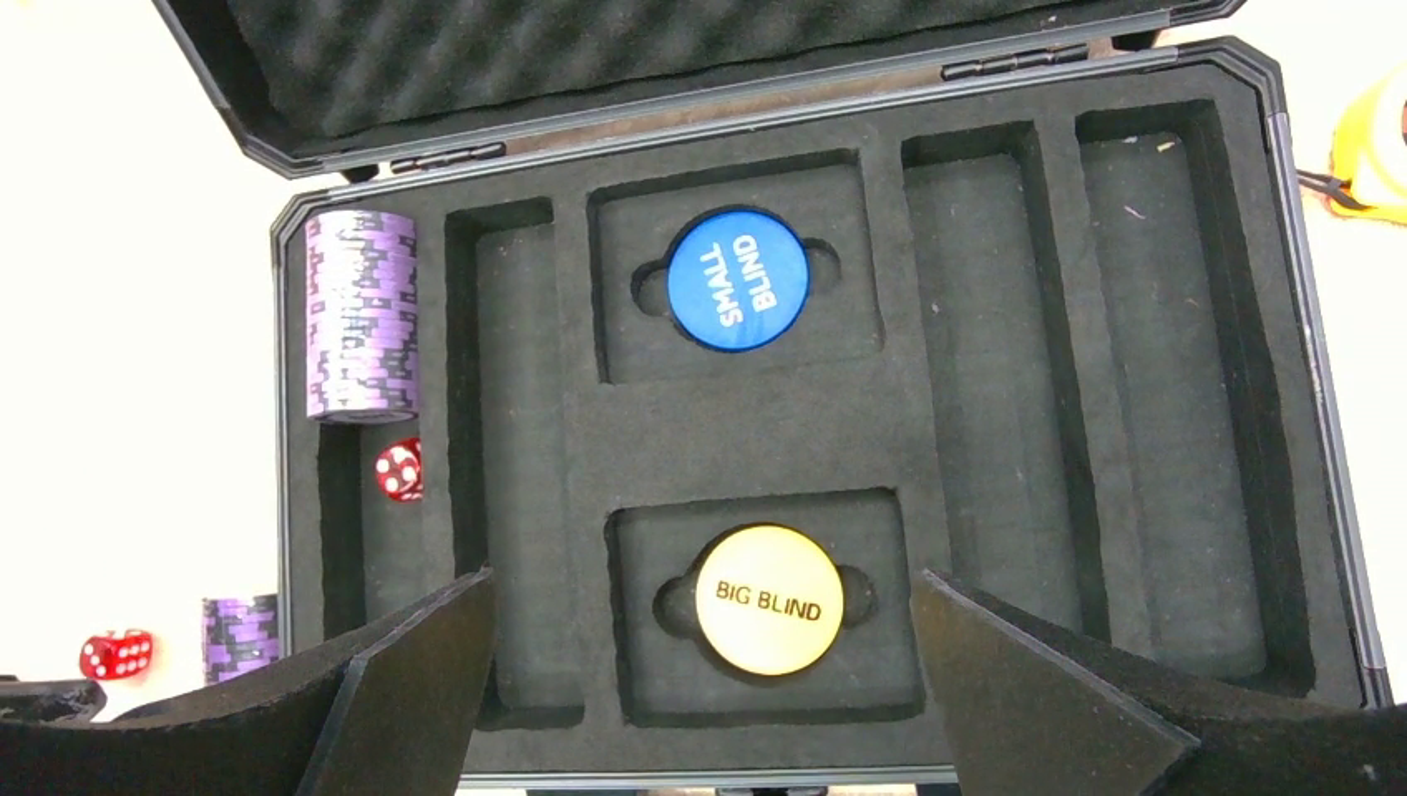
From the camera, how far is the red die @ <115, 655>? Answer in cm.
30.1 centimeters.
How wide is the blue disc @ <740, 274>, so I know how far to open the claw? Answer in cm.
4.8 centimeters.
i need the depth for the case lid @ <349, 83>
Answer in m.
0.251 meters.
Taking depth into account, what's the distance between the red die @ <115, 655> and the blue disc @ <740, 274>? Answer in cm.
30.8 centimeters.
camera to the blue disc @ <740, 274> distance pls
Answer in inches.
9.7 inches.
